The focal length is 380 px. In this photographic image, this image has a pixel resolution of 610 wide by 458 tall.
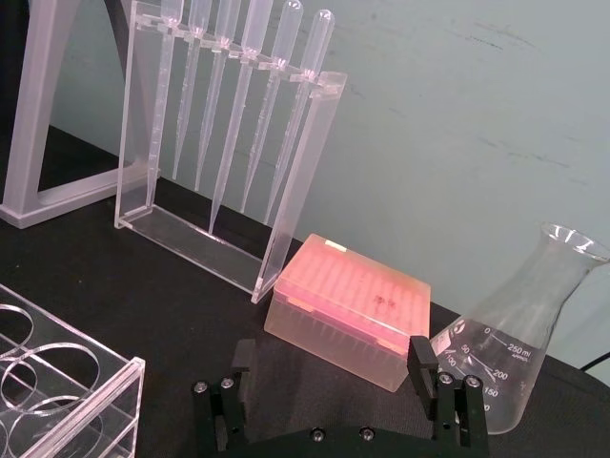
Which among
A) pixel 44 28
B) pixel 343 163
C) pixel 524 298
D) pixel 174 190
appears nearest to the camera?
pixel 524 298

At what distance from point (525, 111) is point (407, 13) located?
8.96 inches

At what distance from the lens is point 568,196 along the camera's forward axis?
58.0 cm

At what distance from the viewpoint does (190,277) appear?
12.60 inches

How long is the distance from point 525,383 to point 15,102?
42.4 centimetres

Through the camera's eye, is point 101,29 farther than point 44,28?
Yes

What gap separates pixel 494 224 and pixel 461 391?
0.569m

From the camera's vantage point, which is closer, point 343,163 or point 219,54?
point 219,54

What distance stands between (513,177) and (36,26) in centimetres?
62.3

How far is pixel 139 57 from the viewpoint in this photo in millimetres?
281

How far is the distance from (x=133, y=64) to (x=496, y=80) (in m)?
0.501

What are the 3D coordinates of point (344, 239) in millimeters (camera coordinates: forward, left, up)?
(744, -80, -20)

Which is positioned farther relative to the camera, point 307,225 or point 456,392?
point 307,225

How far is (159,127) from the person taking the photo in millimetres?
312

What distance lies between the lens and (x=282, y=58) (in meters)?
0.253

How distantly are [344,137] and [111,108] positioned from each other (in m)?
0.512

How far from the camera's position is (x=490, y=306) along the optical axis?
0.830ft

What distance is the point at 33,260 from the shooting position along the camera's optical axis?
282 millimetres

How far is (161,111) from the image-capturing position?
0.306 metres

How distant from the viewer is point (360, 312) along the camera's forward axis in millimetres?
262

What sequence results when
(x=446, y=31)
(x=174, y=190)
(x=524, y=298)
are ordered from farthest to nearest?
(x=446, y=31), (x=174, y=190), (x=524, y=298)

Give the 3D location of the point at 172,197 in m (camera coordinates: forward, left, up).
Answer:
(0.422, 0.148, 0.037)

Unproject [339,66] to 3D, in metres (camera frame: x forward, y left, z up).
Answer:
(0.616, -0.058, 0.269)
